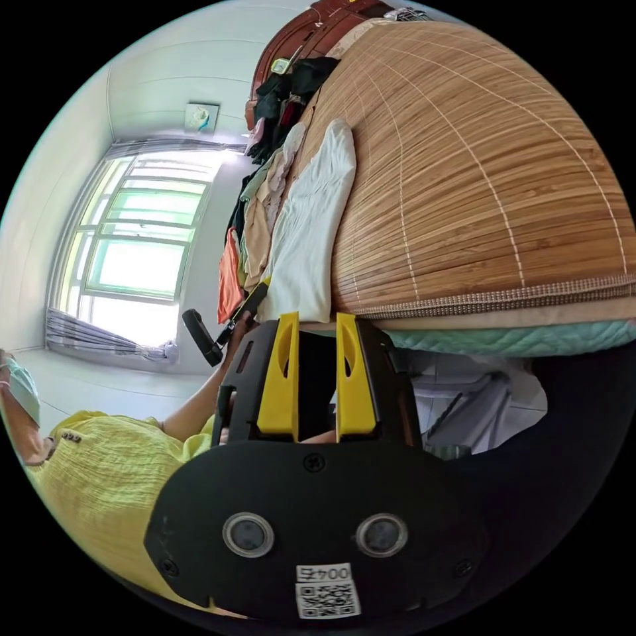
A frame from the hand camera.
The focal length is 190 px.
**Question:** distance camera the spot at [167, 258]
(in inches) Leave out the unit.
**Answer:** 68.0

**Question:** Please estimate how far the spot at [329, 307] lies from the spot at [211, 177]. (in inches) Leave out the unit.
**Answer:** 118.4

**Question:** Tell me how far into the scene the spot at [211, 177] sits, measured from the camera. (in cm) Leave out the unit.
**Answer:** 183.4

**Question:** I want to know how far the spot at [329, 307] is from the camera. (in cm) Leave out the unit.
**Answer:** 20.1

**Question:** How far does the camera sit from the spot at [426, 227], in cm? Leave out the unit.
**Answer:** 10.7

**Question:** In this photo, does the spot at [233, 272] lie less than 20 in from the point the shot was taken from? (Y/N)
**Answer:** N

